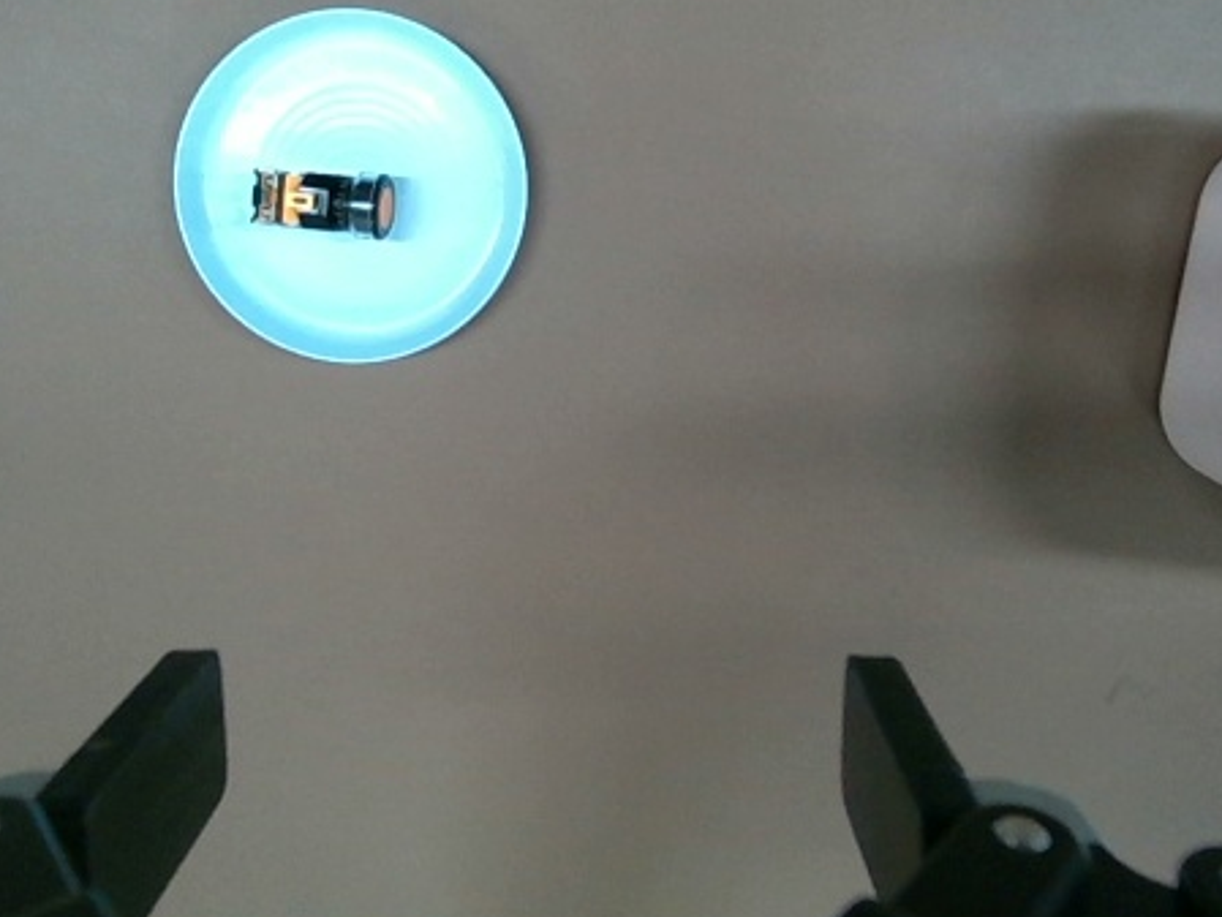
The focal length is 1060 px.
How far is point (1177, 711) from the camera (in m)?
0.629
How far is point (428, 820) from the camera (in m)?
0.623
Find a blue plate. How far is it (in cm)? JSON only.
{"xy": [333, 88], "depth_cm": 56.2}
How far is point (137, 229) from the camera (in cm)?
57.4
